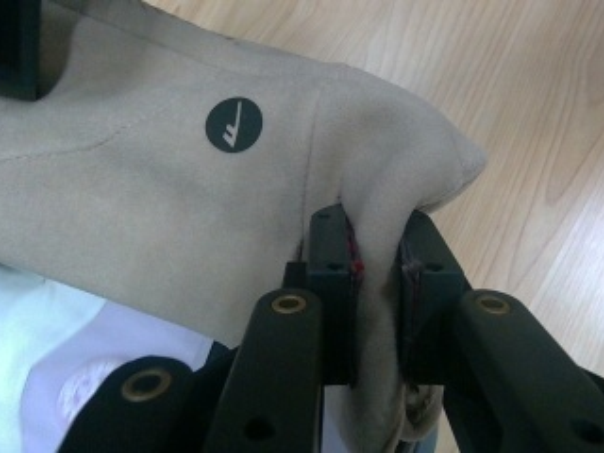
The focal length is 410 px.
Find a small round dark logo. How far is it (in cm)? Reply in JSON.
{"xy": [234, 117], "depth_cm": 12.4}
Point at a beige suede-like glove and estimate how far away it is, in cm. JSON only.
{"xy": [138, 185], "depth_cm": 12.0}
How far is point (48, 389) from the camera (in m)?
0.165
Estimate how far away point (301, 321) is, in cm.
6.8
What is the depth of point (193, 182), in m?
0.120
